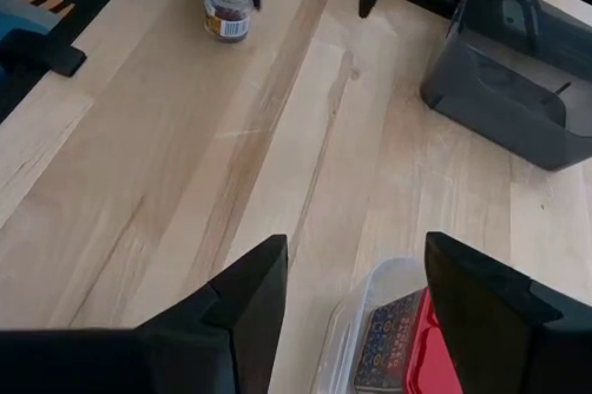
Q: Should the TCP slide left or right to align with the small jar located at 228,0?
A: left
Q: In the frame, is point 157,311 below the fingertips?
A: yes
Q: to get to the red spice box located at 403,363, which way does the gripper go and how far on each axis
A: right by 3.8 cm, then down by 11.5 cm, then forward by 6.9 cm
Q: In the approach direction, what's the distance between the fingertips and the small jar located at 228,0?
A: 26.0 cm
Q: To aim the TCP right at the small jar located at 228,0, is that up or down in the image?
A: up
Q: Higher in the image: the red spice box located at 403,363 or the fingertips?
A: the fingertips
